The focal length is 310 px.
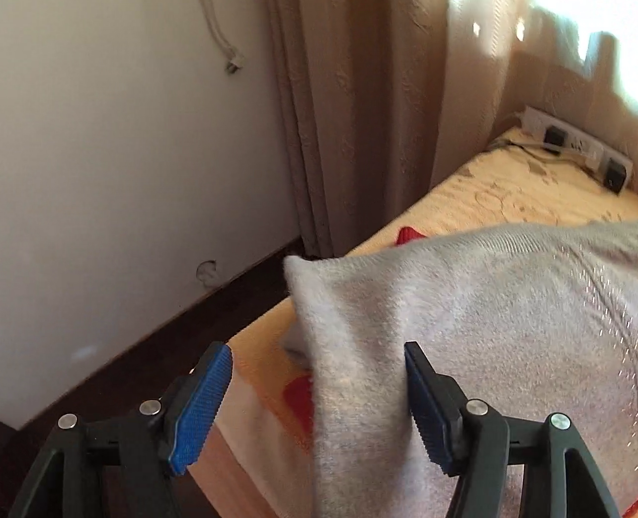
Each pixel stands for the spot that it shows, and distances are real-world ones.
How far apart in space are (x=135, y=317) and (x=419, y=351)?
0.919 m

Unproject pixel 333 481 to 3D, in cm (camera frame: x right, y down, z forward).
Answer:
(0.5, 7.3, 8.1)

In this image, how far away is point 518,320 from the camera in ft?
0.471

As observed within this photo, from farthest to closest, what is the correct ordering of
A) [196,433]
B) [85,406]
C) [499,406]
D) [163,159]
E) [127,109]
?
[85,406], [163,159], [127,109], [499,406], [196,433]

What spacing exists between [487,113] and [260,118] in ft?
1.806

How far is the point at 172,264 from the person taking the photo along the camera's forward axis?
800mm

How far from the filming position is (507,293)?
6.12 inches

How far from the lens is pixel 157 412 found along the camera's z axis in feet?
0.220

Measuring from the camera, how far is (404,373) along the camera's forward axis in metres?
0.106

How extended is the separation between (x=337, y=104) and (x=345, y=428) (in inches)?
26.74

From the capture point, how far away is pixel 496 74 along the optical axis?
38.1 cm

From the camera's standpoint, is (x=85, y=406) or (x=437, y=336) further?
(x=85, y=406)

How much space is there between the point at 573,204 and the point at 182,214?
2.666 ft

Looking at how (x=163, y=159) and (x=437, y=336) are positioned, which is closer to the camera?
(x=437, y=336)

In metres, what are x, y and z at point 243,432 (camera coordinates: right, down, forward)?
(-0.045, 0.103, 0.157)

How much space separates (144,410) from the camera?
0.067 metres

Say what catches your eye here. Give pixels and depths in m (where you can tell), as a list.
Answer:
- pale wall (86,114): 0.425 m
- soft grey knitted sweater (509,338): 0.136 m
- thin white cord (210,4)

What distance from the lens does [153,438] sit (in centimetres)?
5.9
